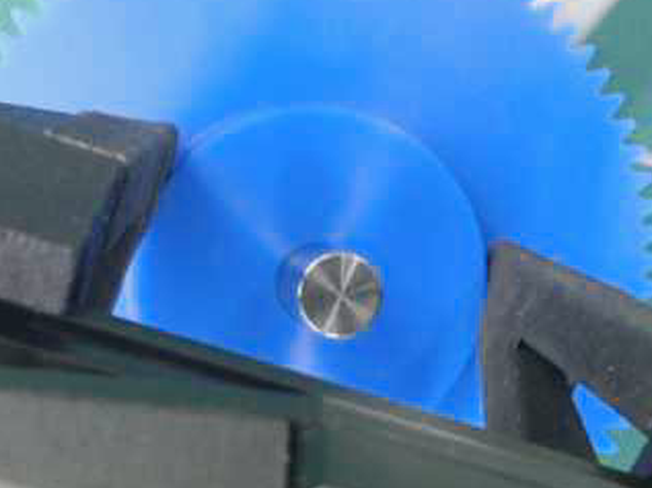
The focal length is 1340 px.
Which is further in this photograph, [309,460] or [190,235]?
[190,235]

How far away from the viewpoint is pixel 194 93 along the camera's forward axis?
0.178 m

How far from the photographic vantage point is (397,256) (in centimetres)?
18.0

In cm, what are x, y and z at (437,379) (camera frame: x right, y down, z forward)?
(1.5, 1.9, 18.3)

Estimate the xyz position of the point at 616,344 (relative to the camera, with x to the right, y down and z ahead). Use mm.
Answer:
(34, 12, 156)

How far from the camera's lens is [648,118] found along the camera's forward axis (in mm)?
227

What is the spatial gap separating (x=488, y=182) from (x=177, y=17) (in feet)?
0.153

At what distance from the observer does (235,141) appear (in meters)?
0.176

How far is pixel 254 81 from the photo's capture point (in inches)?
7.00

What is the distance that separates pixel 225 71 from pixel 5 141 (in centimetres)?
4.8

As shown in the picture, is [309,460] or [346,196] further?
[346,196]

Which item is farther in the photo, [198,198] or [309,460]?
[198,198]

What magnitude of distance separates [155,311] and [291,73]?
3.7 cm

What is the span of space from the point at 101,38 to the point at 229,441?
91 mm

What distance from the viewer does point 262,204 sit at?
17.8cm

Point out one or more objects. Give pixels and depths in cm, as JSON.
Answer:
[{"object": "shaft", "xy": [330, 293], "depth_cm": 17.9}, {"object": "gear", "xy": [317, 33], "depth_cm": 17.7}]

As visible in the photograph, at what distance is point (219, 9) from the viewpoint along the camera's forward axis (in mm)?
176

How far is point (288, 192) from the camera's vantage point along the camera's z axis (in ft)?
0.585
